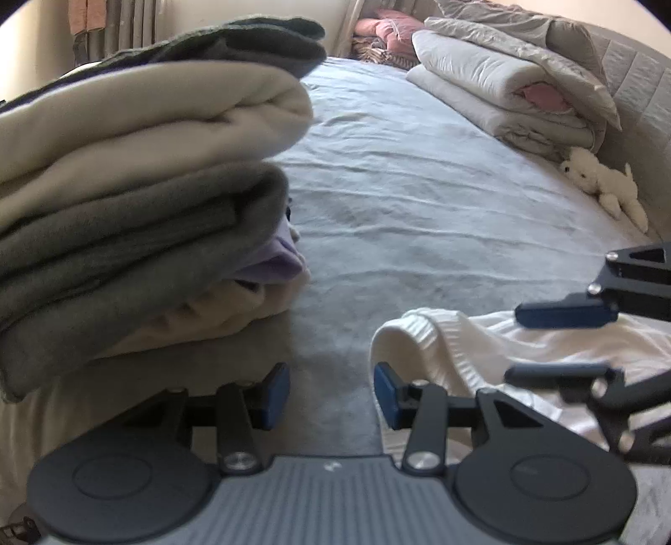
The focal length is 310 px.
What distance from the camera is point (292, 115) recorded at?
4.70 inches

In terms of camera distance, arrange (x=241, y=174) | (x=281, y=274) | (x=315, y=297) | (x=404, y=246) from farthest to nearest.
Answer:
(x=404, y=246) > (x=315, y=297) > (x=281, y=274) > (x=241, y=174)

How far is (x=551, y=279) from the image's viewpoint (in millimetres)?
289

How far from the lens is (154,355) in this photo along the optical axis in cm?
16.1

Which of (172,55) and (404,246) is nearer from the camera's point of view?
(172,55)

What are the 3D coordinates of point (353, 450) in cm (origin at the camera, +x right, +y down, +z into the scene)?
(1.2, 8.0, 14.8)

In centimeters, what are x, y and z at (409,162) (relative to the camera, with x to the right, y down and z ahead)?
(10.8, -18.2, 39.4)

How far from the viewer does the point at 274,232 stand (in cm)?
11.7

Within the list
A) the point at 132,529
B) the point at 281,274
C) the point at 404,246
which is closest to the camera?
the point at 132,529

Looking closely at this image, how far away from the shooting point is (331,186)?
30.9 cm

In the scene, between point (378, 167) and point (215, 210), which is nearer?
point (215, 210)

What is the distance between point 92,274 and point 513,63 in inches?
36.05

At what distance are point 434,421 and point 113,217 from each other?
0.121 metres

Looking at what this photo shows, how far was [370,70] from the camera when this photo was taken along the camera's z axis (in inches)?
37.57

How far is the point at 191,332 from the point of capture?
0.476 feet

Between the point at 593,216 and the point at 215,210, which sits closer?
the point at 215,210

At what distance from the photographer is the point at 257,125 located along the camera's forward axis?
0.113 m

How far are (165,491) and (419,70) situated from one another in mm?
1235

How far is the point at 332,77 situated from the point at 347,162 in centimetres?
59.4

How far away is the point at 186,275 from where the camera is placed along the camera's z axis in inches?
4.16

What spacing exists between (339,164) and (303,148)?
0.186ft

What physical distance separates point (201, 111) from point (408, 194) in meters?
0.270

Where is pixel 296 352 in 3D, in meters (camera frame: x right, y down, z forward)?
(-0.020, 0.034, 0.181)
